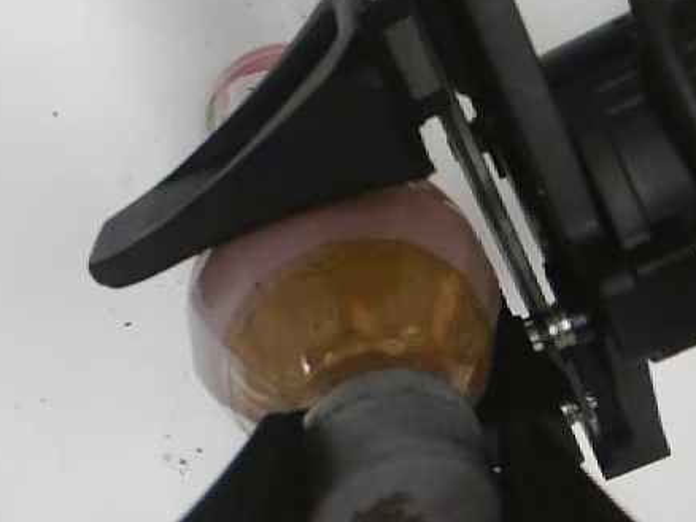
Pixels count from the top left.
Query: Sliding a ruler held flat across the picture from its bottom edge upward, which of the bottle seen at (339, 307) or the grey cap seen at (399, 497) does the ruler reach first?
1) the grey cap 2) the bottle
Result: 1
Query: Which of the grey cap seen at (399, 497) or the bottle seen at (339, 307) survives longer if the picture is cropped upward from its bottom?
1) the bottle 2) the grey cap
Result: 1
